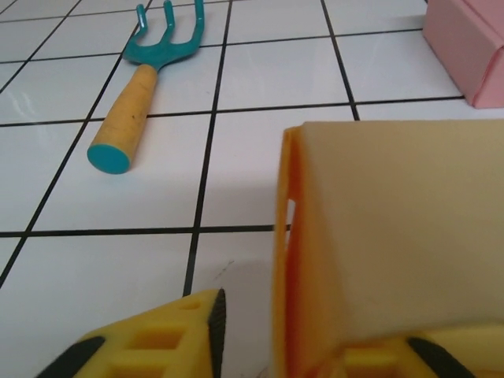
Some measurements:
What direction, left or right, puts the gripper in line with the pink box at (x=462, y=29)?
right
In camera terms, does the TCP go up or down to point at the pink box?
up
what is distance of the pink box to the camera
~20.8 centimeters
